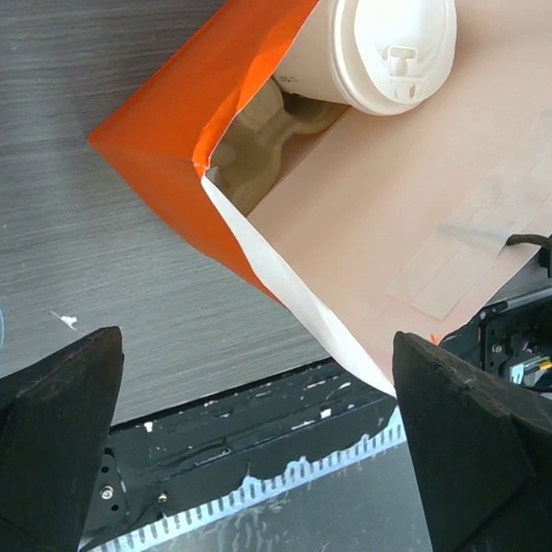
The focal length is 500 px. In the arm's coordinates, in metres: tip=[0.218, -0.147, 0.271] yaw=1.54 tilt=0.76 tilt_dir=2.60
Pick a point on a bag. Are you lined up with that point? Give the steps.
Bag: at (367, 242)
Going straight down, the gripper lands at: (118, 233)
Offset right in the image ≈ 0.095 m
Offset up in the image ≈ 0.013 m
Image right, in the arm's axes = (cos(yaw), sin(yaw)) = (cos(1.54), sin(1.54)) = (0.031, 1.000)
Image up, in the arm's axes = (-sin(yaw), cos(yaw)) = (-1.000, 0.031)
Move = offset right × image right + offset up × image up = 0.095 × (0.031, 1.000) + 0.013 × (-1.000, 0.031) = (-0.010, 0.095) m
Goal = tip + move = (0.218, -0.147) + (-0.010, 0.095) = (0.208, -0.052) m
Length of the move = √((-0.010)² + 0.095²) = 0.096 m
Lined up (within 0.02 m)? 0.096 ≥ 0.02, so no
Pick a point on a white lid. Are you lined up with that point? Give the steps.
White lid: at (395, 35)
Going straight down, the gripper lands at: (118, 233)
Offset right in the image ≈ 0.135 m
Offset up in the image ≈ 0.122 m
Image right, in the arm's axes = (cos(yaw), sin(yaw)) = (cos(1.54), sin(1.54)) = (0.031, 1.000)
Image up, in the arm's axes = (-sin(yaw), cos(yaw)) = (-1.000, 0.031)
Move = offset right × image right + offset up × image up = 0.135 × (0.031, 1.000) + 0.122 × (-1.000, 0.031) = (-0.118, 0.139) m
Goal = tip + move = (0.218, -0.147) + (-0.118, 0.139) = (0.100, -0.008) m
Length of the move = √((-0.118)² + 0.139²) = 0.182 m
Lined up (within 0.02 m)? 0.182 ≥ 0.02, so no
